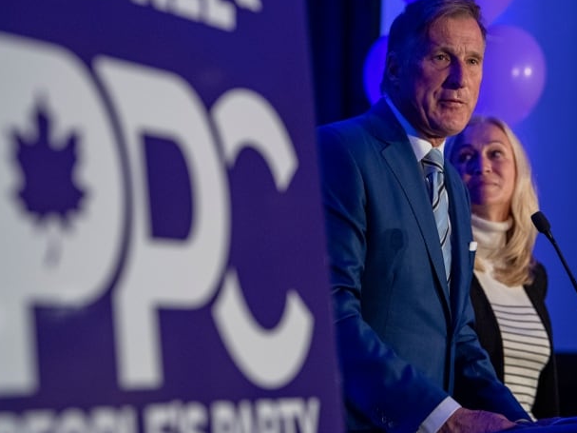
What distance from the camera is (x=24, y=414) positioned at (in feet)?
2.66

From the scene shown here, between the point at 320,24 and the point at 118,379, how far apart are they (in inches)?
151

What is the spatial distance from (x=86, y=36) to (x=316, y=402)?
382 millimetres

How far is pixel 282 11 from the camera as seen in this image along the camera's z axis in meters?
1.11

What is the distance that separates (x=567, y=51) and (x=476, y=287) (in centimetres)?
187

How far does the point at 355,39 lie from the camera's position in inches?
181

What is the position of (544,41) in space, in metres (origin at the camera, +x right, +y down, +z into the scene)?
(1.02, -0.70, 4.81)

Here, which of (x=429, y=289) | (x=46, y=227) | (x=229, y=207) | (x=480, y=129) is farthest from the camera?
(x=480, y=129)

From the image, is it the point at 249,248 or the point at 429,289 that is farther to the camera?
the point at 429,289

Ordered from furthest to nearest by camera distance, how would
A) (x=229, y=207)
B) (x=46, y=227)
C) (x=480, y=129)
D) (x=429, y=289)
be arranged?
(x=480, y=129)
(x=429, y=289)
(x=229, y=207)
(x=46, y=227)

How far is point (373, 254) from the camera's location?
2.17 metres

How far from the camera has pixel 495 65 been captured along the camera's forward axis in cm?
350

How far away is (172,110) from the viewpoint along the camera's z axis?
96 cm

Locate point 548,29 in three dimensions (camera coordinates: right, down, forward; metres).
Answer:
(1.04, -0.74, 4.81)

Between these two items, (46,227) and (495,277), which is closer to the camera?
(46,227)

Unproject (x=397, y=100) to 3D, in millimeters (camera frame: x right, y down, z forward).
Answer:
(217, -230, 2397)

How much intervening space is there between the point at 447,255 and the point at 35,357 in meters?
1.56

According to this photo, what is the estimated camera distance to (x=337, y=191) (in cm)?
218

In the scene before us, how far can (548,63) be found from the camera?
4.76m

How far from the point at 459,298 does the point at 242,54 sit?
1.29 m

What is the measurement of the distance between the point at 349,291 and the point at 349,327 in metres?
0.09

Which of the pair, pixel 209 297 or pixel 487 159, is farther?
pixel 487 159

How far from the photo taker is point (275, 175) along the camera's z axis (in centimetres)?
106
